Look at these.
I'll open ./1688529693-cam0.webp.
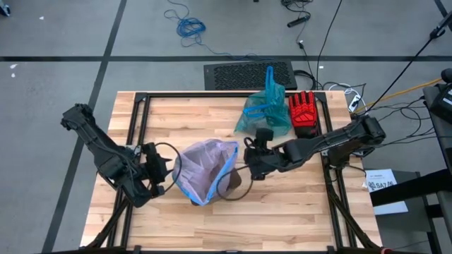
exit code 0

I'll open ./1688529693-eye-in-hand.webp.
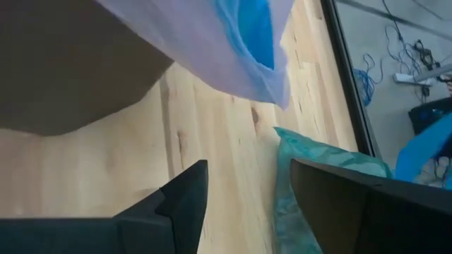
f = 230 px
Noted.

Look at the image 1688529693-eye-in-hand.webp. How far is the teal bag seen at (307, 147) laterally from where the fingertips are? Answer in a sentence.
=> It's 3.8 in to the right.
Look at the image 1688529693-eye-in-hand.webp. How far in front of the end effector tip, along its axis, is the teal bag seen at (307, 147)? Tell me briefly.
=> About 7.0 in.
